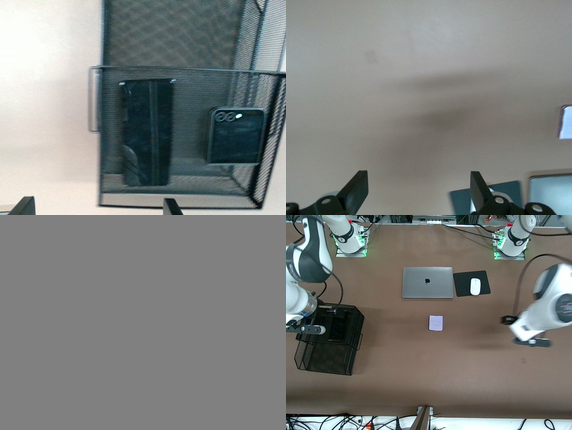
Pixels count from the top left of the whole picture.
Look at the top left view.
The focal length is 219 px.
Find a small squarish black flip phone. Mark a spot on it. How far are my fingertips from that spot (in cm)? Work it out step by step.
Where the fingertips would meet: at (101, 203), depth ≈ 16.4 cm
Small squarish black flip phone: at (235, 135), depth ≈ 30.8 cm
Forward = object depth - fingertip depth = 30.8 - 16.4 = 14.4 cm
Right of the fingertips ≈ 18.1 cm
Down from the fingertips ≈ -4.3 cm
Total distance = √(forward² + right² + down²) = √(14.4² + 18.1² + (-4.3)²) = 23.5 cm
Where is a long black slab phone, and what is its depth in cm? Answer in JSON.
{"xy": [145, 131], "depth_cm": 30.3}
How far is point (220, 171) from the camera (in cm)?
40.4
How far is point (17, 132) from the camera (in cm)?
44.8
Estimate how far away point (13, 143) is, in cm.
45.4
